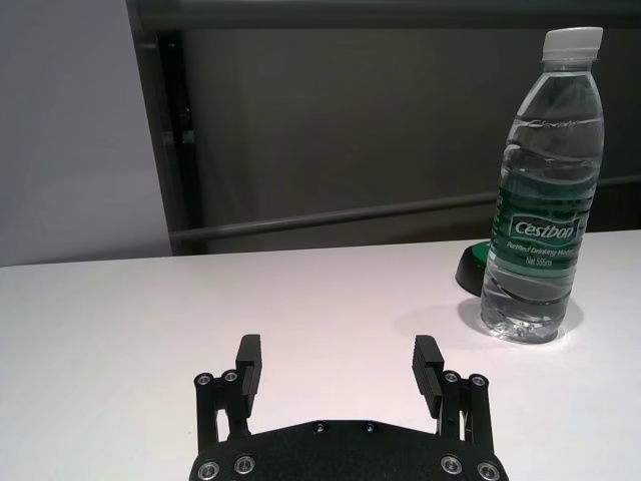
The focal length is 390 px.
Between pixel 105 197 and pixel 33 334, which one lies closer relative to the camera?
pixel 33 334

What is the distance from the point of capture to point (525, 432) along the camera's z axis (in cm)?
23.4

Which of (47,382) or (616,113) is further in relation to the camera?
(616,113)

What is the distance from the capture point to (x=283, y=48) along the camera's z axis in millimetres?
787

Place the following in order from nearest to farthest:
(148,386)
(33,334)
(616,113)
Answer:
(148,386) → (33,334) → (616,113)

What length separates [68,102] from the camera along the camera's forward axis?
1.381 ft

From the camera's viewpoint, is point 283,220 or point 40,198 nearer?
point 40,198

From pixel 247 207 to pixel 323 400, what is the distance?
2.208ft

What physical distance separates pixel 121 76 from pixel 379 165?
24.46 inches

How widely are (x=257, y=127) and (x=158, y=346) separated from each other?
60.5cm

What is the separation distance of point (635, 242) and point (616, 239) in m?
0.021

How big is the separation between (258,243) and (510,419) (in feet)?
2.462

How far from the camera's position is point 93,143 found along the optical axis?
0.442 metres

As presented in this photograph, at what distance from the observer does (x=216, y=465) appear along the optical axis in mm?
95

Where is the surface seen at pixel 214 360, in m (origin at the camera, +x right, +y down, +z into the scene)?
(-0.079, 0.093, 0.303)

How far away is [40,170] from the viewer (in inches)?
17.34

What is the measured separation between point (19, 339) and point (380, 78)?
0.786 metres

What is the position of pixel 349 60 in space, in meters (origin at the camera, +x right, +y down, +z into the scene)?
(0.067, -0.379, 0.826)

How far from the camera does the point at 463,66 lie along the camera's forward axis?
0.891 m

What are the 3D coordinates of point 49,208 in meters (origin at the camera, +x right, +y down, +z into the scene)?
(-0.316, -0.037, 0.459)

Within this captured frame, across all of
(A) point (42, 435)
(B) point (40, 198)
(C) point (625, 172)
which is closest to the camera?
(A) point (42, 435)

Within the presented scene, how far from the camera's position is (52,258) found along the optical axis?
48.2cm

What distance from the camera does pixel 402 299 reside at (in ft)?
1.252
